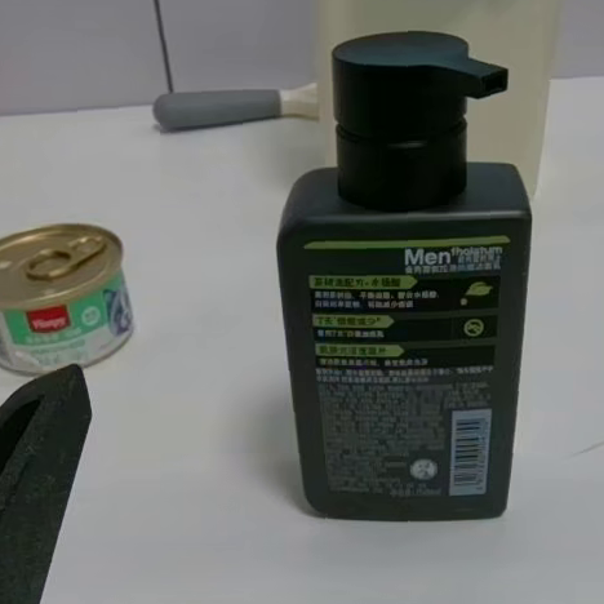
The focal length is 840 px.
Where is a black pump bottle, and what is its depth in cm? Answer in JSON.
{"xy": [408, 220], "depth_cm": 19.9}
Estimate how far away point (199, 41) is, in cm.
58.6
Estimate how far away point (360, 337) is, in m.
0.219
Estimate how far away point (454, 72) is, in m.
0.177
